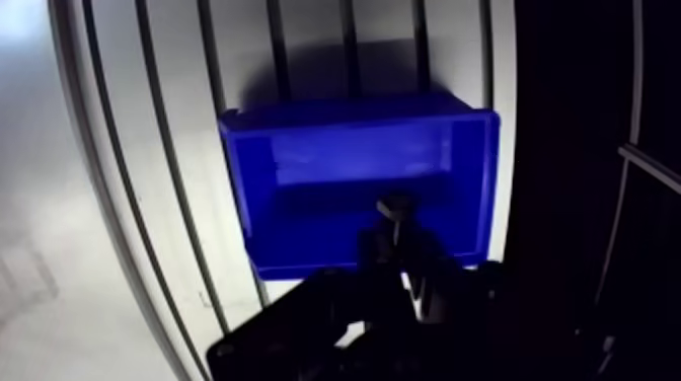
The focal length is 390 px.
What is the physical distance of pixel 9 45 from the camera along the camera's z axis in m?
0.238

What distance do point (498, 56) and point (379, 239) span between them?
0.187m

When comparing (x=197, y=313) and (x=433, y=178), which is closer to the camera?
(x=433, y=178)

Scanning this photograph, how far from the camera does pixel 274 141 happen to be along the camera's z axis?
285 millimetres

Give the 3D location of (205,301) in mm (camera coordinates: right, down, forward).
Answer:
(-118, 105, 358)

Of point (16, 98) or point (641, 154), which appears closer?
point (16, 98)

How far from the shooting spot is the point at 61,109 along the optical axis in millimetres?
267

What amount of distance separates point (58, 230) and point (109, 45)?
19.3cm

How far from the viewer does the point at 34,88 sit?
0.846 feet

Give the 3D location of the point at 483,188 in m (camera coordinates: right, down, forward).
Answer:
(0.097, -0.003, 0.224)

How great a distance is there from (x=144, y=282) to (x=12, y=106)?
0.218 metres

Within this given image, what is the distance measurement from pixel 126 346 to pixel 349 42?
1.307ft

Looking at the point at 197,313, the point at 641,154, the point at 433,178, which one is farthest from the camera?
the point at 641,154

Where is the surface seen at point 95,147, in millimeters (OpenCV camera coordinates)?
(-199, -41, 292)

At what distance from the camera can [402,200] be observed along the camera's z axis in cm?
17.0

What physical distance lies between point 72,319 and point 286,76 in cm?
37.3

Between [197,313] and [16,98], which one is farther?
[197,313]

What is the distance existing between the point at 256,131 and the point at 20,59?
0.241 metres

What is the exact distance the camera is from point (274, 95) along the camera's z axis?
0.898ft

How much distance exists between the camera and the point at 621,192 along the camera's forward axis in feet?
4.176

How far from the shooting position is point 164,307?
0.367 metres

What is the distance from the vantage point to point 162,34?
0.252m

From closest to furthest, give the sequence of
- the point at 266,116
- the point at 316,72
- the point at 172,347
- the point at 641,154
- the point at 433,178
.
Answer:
the point at 266,116
the point at 316,72
the point at 433,178
the point at 172,347
the point at 641,154
